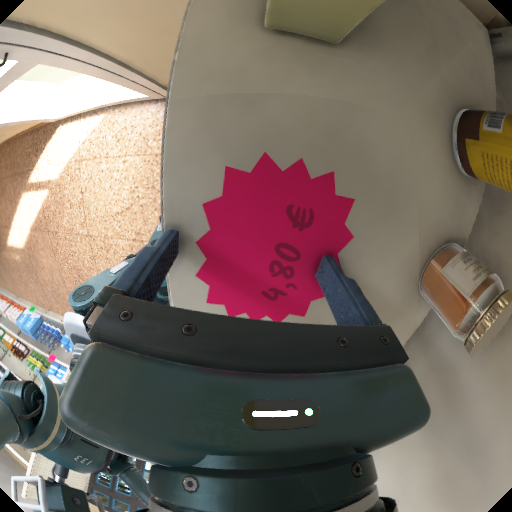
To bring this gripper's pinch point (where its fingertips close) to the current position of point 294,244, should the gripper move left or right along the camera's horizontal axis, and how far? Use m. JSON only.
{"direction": "right", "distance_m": 0.032}

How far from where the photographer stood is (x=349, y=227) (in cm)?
14.7

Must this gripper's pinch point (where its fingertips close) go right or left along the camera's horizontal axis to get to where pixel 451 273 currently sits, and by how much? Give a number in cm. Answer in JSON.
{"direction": "right", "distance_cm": 18.3}

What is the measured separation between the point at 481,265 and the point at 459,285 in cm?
3.5

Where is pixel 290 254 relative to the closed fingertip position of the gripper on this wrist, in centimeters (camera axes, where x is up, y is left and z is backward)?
(0.0, -3.0, -0.4)

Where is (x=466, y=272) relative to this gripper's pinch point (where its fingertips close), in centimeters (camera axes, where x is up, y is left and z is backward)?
(-1.6, -19.1, 3.6)

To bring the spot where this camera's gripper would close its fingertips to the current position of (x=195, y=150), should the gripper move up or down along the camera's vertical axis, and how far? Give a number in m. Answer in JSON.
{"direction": "up", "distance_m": 0.067}

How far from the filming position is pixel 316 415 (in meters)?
0.04

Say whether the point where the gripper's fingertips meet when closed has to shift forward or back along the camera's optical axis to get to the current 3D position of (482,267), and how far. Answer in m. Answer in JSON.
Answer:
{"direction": "back", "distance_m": 0.045}

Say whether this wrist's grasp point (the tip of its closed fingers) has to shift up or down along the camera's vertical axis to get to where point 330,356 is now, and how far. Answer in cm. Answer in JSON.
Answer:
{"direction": "down", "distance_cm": 3.3}

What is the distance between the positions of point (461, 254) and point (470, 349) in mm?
90

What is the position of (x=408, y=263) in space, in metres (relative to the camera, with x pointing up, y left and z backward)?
(-0.007, -0.149, -0.166)

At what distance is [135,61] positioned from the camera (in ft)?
1.26

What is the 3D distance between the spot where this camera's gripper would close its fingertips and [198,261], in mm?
42

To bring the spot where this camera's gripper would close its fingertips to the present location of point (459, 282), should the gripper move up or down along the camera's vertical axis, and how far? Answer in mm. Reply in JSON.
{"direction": "down", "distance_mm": 25}

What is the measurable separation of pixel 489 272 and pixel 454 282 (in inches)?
1.58

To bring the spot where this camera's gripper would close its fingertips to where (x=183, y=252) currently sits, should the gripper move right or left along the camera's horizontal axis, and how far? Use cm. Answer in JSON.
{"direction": "left", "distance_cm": 5.3}

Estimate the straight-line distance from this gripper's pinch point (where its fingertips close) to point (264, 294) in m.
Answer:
0.04

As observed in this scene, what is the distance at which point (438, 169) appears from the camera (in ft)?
0.39

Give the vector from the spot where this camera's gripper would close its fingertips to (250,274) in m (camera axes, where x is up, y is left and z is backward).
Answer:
(-0.016, 0.001, -0.012)
